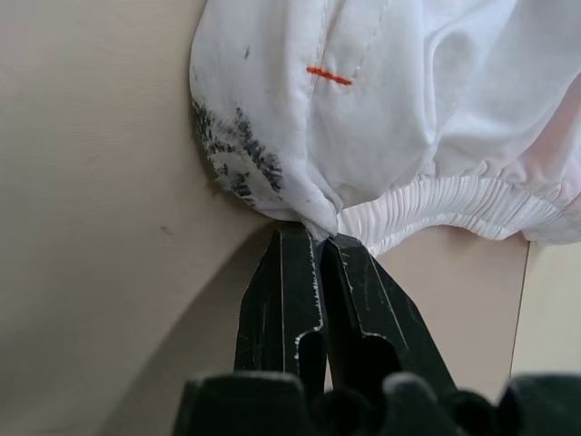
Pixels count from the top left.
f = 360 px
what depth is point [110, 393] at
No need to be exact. 8 centimetres
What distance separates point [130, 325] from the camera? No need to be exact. 8 centimetres
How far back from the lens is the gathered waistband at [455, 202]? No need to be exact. 12 centimetres
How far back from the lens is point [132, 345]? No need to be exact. 8 centimetres
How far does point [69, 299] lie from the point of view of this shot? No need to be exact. 7 centimetres
